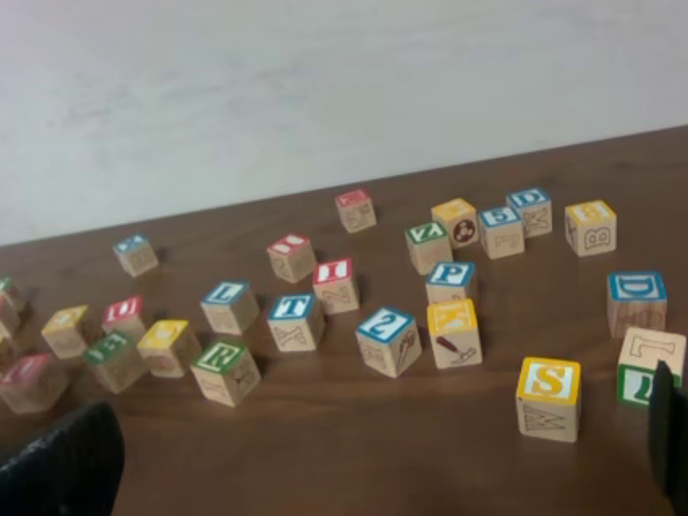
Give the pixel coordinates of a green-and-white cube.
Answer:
(648, 366)

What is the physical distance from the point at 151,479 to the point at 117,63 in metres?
0.46

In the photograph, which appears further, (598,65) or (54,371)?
(598,65)

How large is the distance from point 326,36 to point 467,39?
147mm

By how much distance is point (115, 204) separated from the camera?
0.69 m

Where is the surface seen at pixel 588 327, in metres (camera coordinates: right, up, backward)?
(0.162, -0.046, -0.337)

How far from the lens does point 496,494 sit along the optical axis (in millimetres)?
258

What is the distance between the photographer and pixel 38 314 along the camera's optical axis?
1.783ft

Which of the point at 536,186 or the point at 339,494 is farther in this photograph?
the point at 536,186

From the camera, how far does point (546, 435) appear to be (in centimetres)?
27.4

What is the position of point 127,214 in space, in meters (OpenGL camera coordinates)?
(-0.277, 0.056, -0.693)

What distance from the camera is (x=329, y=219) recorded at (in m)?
0.57

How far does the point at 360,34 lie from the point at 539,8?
18.4 cm

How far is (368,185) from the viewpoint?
622 millimetres

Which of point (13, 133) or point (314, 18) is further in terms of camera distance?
point (13, 133)

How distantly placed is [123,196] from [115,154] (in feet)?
0.18

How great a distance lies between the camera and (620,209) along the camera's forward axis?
44.5cm

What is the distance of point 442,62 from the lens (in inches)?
21.69
